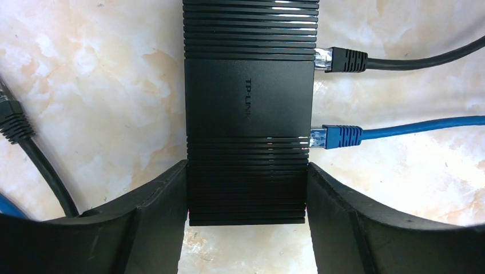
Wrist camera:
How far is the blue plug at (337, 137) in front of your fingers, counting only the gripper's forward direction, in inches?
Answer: It's 0.5 in.
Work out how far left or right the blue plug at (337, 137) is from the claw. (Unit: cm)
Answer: Approximately 5.4 cm right.
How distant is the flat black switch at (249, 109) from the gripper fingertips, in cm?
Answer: Distance is 4.0 cm.
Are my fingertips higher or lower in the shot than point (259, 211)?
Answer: The fingertips are higher in the shot.
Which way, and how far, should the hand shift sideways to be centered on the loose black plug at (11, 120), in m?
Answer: Maybe 0.129 m left.
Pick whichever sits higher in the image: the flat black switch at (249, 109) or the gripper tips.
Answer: In the image, the flat black switch at (249, 109) appears higher than the gripper tips.
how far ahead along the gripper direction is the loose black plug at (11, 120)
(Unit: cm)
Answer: About 1.2 cm.
